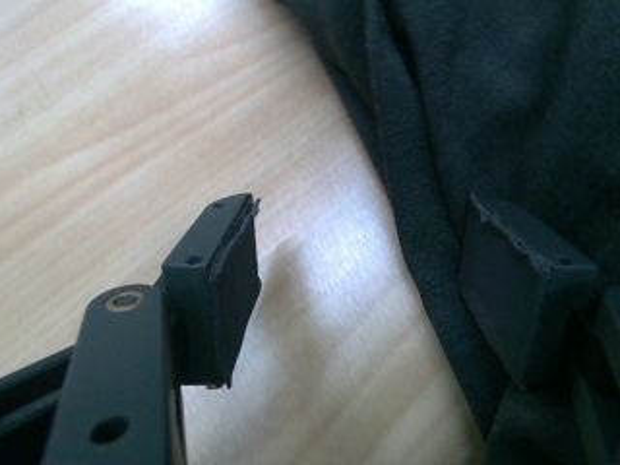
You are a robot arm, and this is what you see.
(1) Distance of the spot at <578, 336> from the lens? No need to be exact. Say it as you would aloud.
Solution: Seven centimetres
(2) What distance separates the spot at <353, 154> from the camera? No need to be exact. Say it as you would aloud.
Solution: Thirteen centimetres
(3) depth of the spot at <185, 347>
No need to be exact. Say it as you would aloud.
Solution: Eight centimetres
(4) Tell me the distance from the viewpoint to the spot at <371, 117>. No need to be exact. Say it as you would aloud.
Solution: Thirteen centimetres
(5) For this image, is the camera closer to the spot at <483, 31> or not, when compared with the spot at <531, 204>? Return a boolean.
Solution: False
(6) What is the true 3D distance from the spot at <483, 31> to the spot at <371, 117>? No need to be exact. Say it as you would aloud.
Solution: Four centimetres
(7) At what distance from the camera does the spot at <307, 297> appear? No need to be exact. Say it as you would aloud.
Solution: Twelve centimetres
